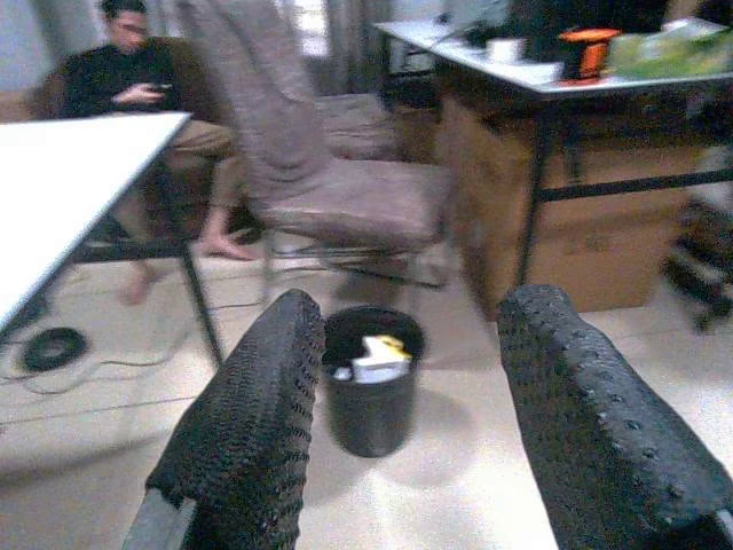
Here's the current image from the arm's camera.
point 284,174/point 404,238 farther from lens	Point 284,174
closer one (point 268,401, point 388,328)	Point 268,401
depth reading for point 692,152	43.0 inches
